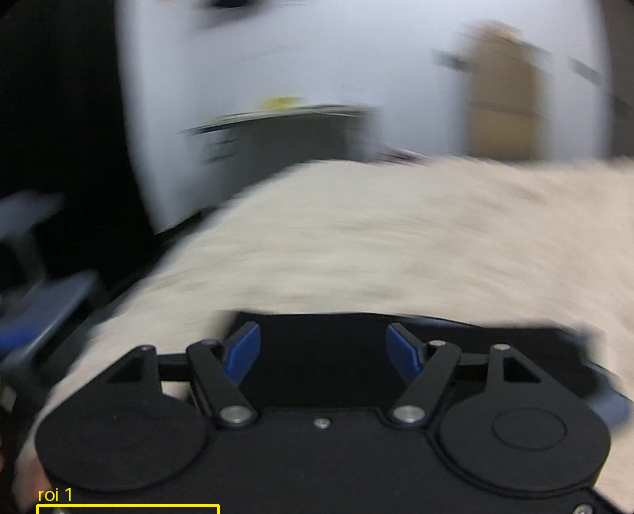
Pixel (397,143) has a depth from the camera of 62 in.
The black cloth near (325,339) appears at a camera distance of 13 in.
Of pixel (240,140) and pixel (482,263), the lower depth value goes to pixel (482,263).
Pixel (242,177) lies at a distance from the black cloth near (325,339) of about 74 in.
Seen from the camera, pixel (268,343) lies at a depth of 13 in.
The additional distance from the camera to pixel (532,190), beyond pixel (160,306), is 8 in.
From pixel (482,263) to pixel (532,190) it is 15 in.
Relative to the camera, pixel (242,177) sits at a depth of 78 in.
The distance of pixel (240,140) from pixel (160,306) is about 68 in.
